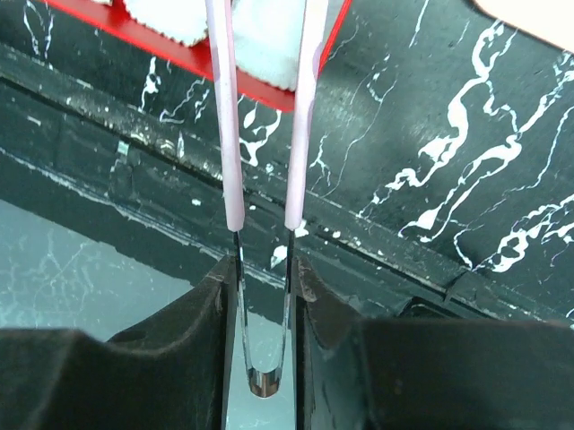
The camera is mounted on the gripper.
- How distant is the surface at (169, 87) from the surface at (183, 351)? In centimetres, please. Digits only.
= 26.7
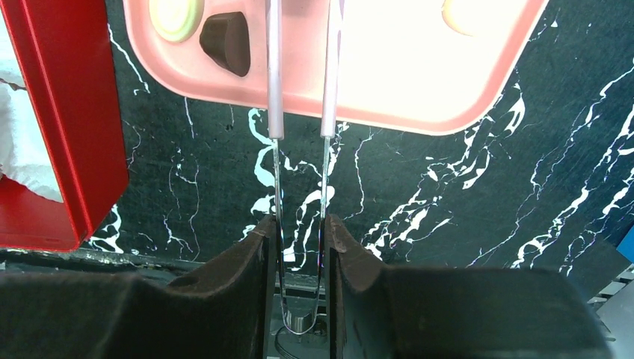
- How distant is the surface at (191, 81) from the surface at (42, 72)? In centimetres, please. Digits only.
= 7.2
